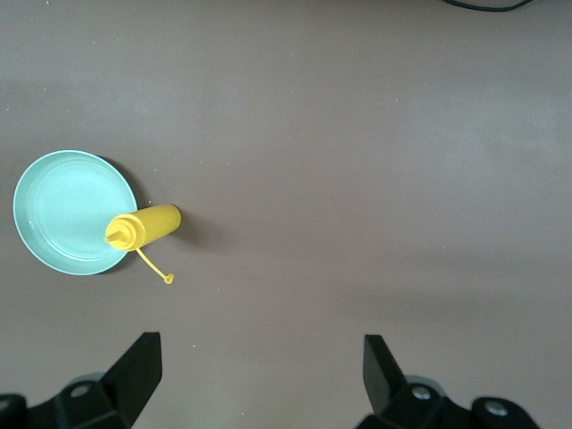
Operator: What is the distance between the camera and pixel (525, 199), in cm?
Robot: 53 cm
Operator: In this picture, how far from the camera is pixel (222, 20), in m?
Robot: 0.51 m
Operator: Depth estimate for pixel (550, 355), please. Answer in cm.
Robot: 57 cm
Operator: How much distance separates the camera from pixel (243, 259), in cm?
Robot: 56 cm
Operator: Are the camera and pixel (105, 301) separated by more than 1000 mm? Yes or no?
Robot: No
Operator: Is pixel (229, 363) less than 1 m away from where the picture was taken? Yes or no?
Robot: Yes
